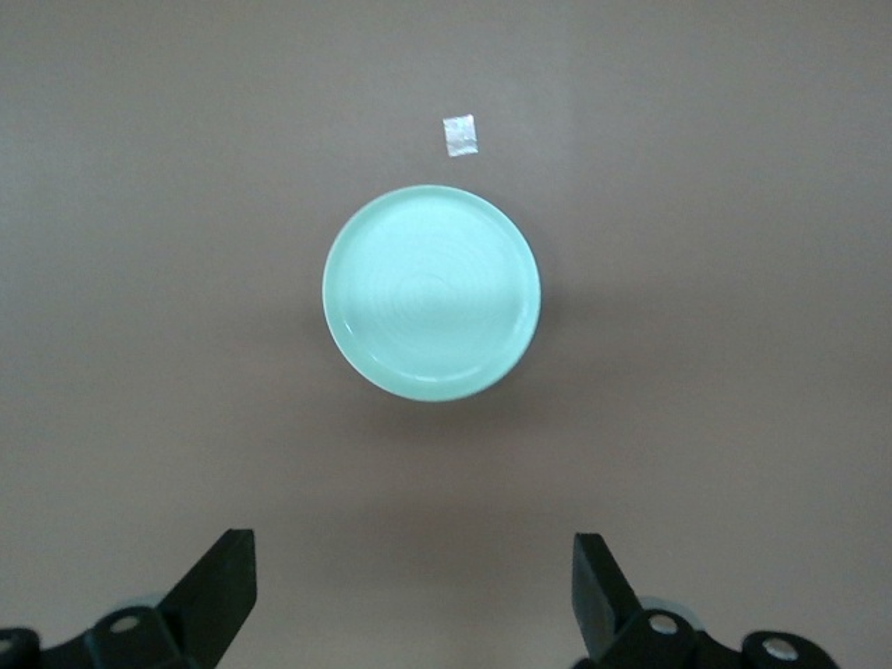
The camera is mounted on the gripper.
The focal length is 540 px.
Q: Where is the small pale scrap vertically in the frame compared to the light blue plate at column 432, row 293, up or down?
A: up
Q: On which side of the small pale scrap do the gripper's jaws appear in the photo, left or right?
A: left
